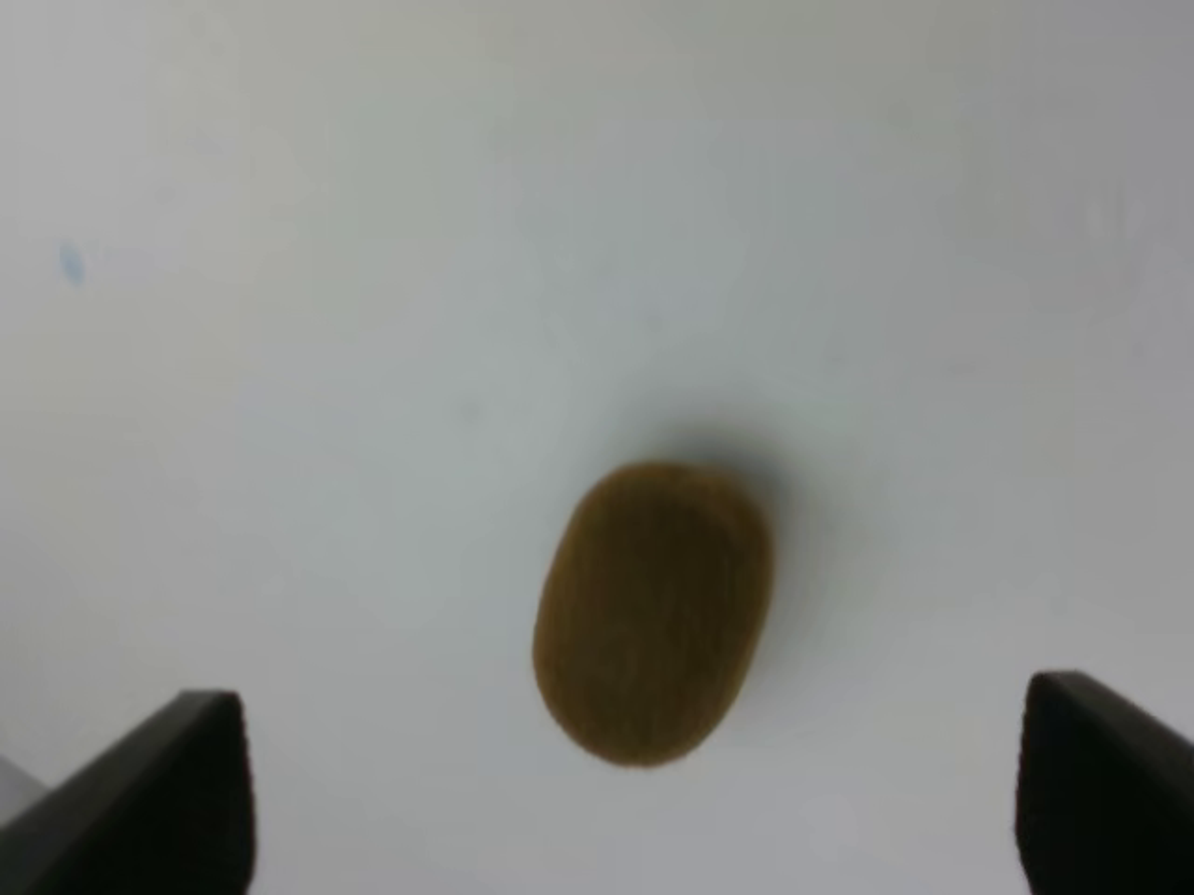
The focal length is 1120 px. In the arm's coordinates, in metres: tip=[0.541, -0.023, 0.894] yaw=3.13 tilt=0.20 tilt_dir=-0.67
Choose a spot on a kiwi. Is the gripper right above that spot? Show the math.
Kiwi: pixel (653, 612)
Going straight down, the gripper lands at: (719, 391)
Gap right in the image ≈ -0.011 m
Gap up in the image ≈ -0.038 m
Image right, in the arm's axes = (cos(yaw), sin(yaw)) = (cos(3.13), sin(3.13)) = (-1.000, 0.012)
Image up, in the arm's axes = (-sin(yaw), cos(yaw)) = (-0.012, -1.000)
Move = gap right · image right + gap up · image up = -0.011 · (-1.000, 0.012) + (-0.038) · (-0.012, -1.000) = (0.011, 0.038) m
Goal = tip + move = (0.541, -0.023) + (0.011, 0.038) = (0.552, 0.015) m
Distance to move = √(0.011² + 0.038²) = 0.040 m
Lined up (within 0.02 m)? 0.040 ≥ 0.02, so no
